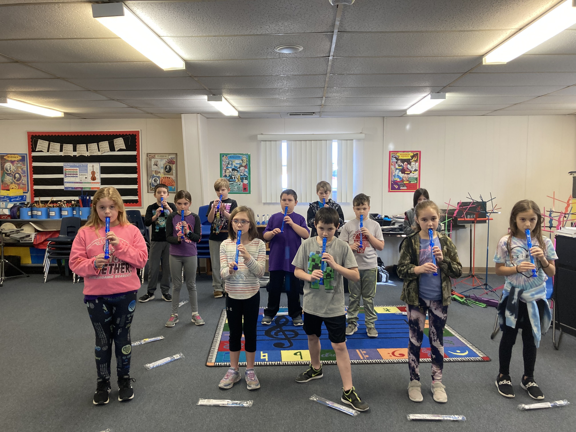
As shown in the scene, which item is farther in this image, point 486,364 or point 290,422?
point 486,364

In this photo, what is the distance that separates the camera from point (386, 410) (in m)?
2.18

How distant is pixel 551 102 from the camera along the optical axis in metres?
4.65

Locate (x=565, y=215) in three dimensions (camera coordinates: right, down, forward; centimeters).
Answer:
(391, -1, 488)

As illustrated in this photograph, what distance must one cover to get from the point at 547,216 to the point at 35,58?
251 inches

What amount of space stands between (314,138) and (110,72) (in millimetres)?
3263

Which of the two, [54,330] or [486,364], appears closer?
[486,364]

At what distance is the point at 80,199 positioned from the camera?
5.91m

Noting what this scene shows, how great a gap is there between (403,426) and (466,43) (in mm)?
2707

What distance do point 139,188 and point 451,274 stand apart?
17.5 feet

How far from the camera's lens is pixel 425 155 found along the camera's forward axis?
5.73 m

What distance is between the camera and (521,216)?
7.41 feet

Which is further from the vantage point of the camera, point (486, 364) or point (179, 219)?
point (179, 219)

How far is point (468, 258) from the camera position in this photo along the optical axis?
19.0ft

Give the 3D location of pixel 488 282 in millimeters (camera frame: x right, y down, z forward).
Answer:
(3039, 1004, 5250)

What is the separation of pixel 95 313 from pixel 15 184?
5.28m

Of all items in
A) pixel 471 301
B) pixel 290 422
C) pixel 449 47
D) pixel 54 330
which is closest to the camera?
pixel 290 422

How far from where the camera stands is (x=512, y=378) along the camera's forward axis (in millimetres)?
2529

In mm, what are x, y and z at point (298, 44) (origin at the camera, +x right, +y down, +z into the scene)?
(80, -1318, 2668)

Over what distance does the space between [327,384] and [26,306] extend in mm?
3846

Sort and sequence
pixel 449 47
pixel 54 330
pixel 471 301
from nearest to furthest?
pixel 449 47
pixel 54 330
pixel 471 301

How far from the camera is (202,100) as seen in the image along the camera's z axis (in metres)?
4.56

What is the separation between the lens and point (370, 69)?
328cm
